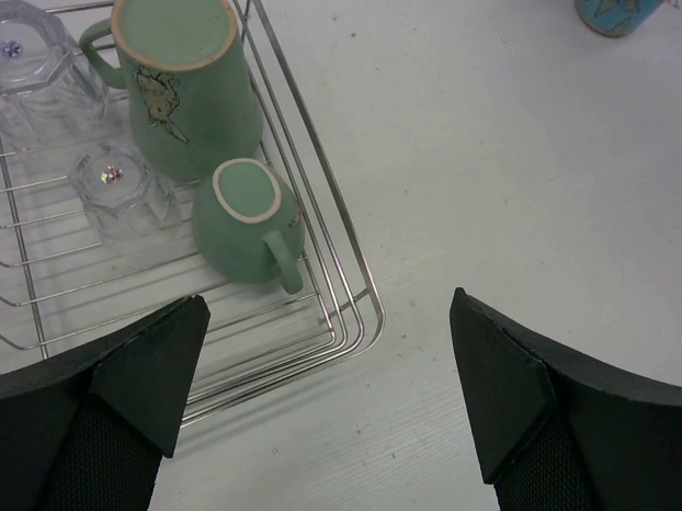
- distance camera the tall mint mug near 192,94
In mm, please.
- About 269 mm
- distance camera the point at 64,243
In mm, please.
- About 338 mm
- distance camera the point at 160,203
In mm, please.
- About 290 mm
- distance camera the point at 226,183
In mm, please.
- About 288 mm
